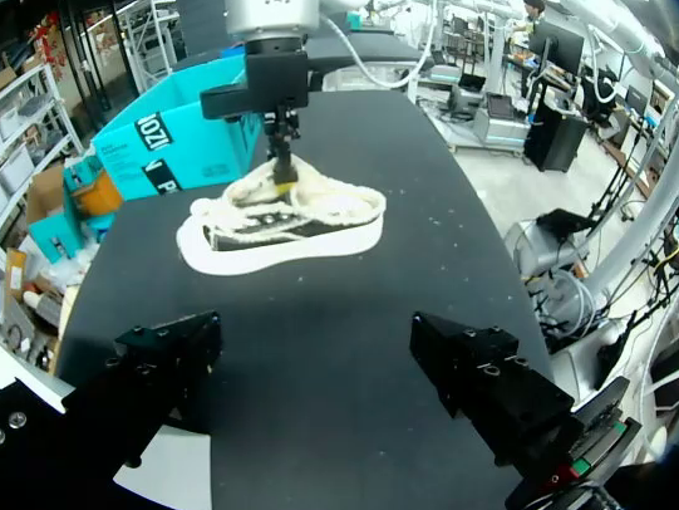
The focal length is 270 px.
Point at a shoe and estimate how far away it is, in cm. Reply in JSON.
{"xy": [261, 226], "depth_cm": 27.8}
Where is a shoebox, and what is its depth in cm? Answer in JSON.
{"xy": [161, 147], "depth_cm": 38.1}
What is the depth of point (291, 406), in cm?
21.0
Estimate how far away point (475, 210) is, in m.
0.36
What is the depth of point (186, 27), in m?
1.18
